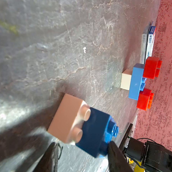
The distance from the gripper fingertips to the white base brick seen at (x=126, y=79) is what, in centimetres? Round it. 18 centimeters
